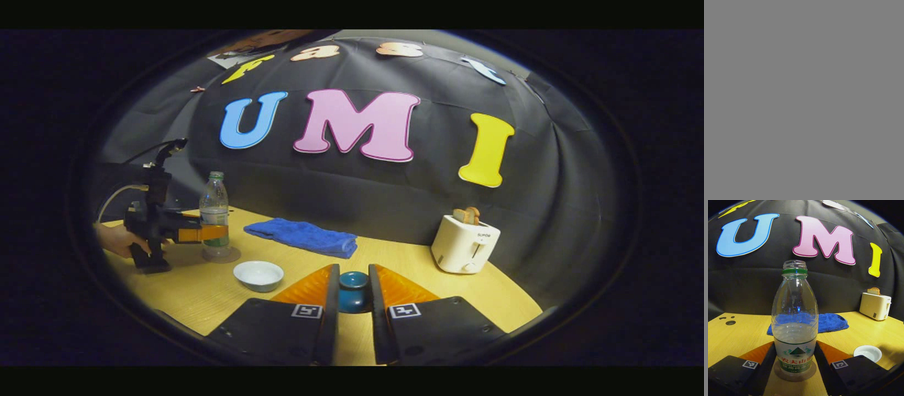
Of the point at (739, 282) and the wooden table at (725, 341), which one is farther from the camera?
Farther: the point at (739, 282)
Judging by depth only, is the point at (765, 321) nearer to the viewer than the point at (798, 355)? (Y/N)
N
Which is the more distant of the point at (800, 351) and the point at (746, 362)?
It would be the point at (800, 351).
Report the point-to-point distance between the point at (838, 357) and the wooden table at (725, 341).
I'd say 333 millimeters.
